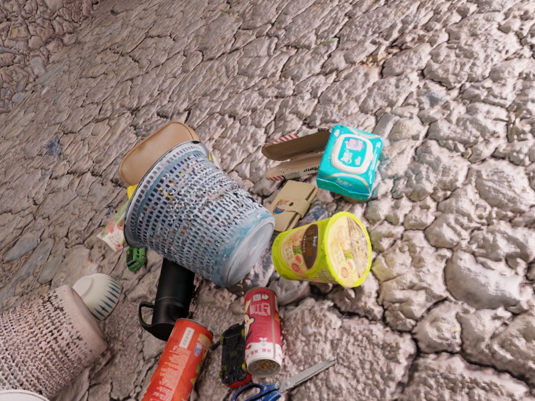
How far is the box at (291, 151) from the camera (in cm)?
107.3
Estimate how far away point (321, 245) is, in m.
0.81
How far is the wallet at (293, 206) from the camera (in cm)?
103.4
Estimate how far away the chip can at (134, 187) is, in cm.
125.6
